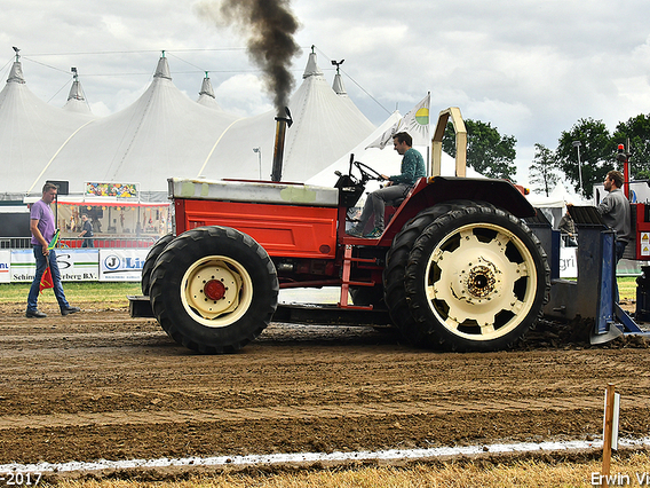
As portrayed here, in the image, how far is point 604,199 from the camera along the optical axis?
6890 mm

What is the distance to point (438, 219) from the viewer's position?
214 inches

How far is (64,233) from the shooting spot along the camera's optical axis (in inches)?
813

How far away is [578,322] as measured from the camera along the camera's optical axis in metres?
5.88

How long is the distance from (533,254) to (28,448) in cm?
407

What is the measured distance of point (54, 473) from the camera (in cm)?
272

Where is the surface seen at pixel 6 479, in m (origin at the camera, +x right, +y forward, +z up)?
(-1.25, 2.65, -0.93)

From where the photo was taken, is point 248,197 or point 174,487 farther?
point 248,197

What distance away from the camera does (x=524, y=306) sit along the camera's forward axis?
5.57 meters

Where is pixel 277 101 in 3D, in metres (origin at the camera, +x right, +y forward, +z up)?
(-0.50, 7.15, 1.51)

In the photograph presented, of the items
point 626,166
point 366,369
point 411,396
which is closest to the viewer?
point 411,396

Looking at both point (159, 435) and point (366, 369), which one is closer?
point (159, 435)

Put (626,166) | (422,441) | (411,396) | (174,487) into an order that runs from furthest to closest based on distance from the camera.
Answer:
(626,166), (411,396), (422,441), (174,487)

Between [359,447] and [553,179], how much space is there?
51541 mm

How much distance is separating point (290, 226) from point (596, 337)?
274 centimetres

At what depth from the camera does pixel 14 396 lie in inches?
155

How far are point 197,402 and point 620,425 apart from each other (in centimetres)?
226

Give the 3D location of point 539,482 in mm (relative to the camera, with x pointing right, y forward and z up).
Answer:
(846, 2682, -941)

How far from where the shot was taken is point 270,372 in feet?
15.3

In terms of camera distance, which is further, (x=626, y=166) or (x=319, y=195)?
(x=626, y=166)

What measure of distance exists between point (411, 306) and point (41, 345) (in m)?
3.36

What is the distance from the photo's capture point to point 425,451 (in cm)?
305

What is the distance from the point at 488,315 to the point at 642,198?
270 centimetres
